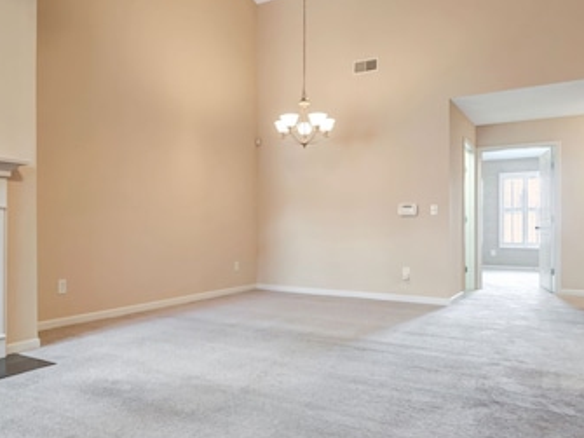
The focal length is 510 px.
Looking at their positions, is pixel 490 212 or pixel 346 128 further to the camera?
pixel 490 212

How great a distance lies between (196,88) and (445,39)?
3042 mm

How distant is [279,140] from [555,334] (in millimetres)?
4267

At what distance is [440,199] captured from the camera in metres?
6.47

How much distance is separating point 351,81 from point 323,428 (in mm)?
5379

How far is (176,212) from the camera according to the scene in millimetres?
6214

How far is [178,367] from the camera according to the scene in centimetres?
347

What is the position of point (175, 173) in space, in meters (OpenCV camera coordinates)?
(-1.46, -0.55, 6.21)

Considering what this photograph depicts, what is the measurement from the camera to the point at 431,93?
21.4 feet

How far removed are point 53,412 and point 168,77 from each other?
448cm

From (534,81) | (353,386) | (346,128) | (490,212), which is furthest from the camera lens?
(490,212)

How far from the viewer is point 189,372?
335cm

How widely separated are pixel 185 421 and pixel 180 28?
16.8 feet

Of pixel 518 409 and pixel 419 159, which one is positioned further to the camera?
pixel 419 159

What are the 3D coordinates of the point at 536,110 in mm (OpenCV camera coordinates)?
(3142, -1402, 7317)

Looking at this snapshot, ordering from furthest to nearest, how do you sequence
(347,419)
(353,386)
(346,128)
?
1. (346,128)
2. (353,386)
3. (347,419)

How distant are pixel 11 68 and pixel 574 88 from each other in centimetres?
572

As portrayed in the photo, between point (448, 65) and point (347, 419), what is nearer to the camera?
point (347, 419)

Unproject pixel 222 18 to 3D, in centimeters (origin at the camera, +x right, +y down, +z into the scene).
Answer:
(-98, -270, 703)

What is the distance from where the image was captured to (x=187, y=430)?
242 cm

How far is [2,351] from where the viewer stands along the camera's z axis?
11.7 feet

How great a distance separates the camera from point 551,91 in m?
6.25

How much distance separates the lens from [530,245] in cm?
1229
